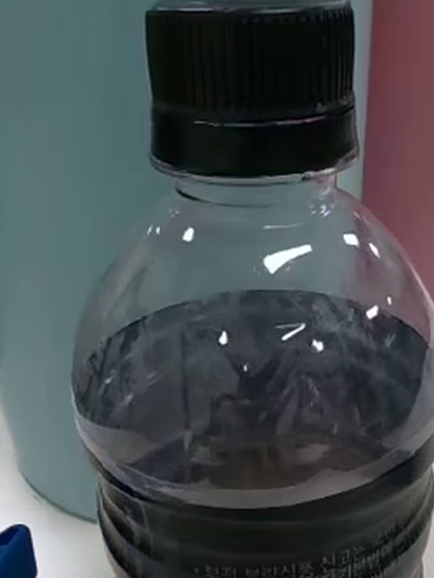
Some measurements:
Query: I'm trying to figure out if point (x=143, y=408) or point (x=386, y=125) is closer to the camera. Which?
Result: point (x=143, y=408)
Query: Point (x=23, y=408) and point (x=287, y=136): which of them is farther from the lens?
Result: point (x=23, y=408)
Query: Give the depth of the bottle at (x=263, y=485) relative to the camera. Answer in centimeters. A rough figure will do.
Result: 10 centimetres
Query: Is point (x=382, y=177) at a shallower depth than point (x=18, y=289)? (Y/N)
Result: N
